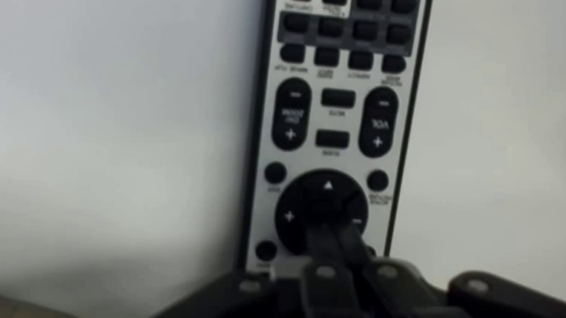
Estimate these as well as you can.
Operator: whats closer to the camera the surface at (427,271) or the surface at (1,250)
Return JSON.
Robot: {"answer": "surface at (1,250)"}
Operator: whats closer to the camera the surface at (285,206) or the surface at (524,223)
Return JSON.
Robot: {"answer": "surface at (285,206)"}
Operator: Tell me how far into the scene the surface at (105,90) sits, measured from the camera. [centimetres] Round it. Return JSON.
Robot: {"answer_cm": 17}
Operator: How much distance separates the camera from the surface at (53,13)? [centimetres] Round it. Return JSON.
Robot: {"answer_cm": 16}
